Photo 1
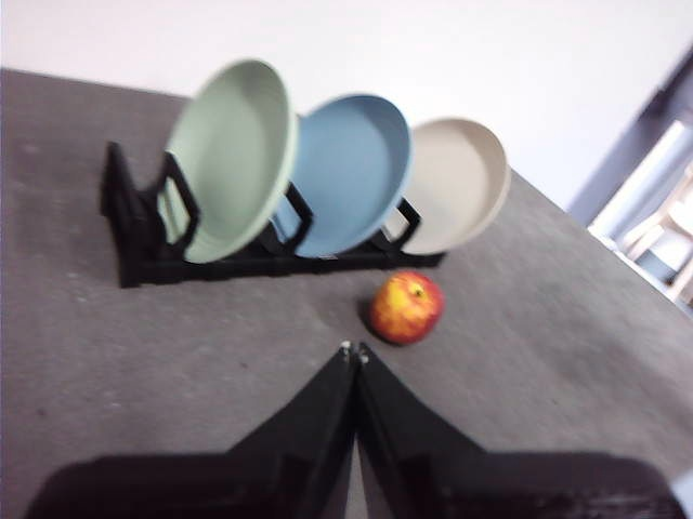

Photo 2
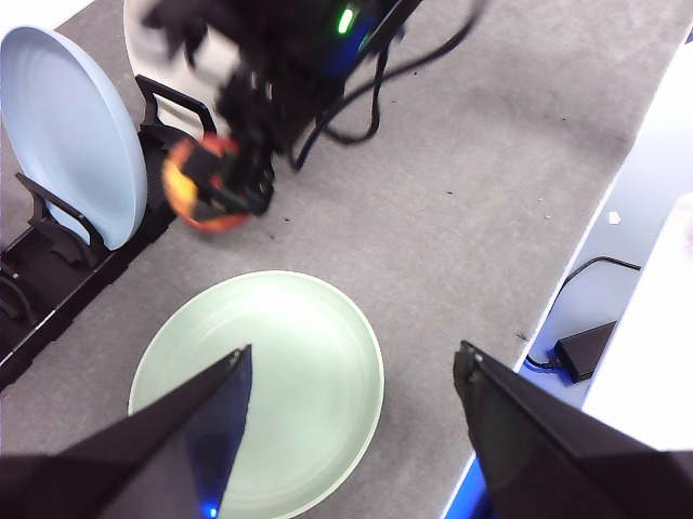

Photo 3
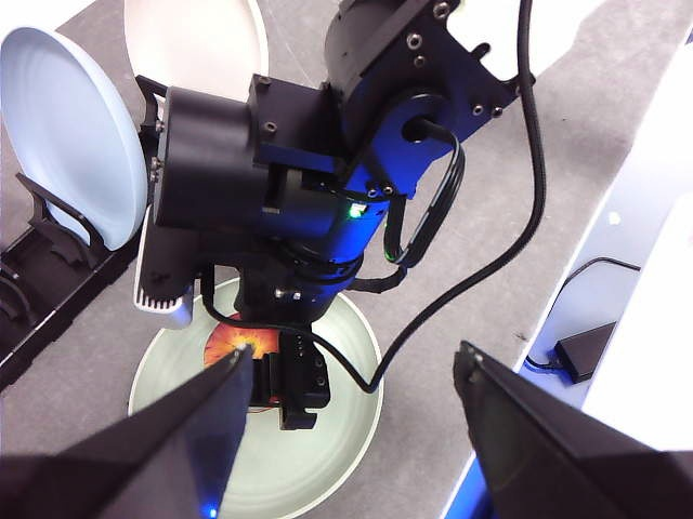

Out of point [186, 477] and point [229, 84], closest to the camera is point [186, 477].
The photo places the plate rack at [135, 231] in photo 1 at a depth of 40.8 cm.
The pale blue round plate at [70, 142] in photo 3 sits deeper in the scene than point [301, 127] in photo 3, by 24.9 cm.
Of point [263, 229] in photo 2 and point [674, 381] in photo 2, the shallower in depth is point [674, 381] in photo 2.
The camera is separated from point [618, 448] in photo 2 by 7.9 cm.
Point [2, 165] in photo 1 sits 49.6 cm from the camera.
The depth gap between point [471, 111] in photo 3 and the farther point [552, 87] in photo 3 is 33.5 cm.
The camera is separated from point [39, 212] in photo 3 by 48.2 cm.
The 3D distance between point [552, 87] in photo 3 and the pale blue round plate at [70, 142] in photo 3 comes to 49.8 cm.
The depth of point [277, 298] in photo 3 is 29.1 cm.
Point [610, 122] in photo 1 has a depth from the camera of 139.8 cm.
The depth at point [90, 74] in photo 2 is 37.7 cm.
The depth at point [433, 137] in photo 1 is 66.7 cm.
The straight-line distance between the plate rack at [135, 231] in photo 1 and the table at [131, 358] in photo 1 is 10.3 cm.
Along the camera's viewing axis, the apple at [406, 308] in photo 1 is 47.4 cm out.
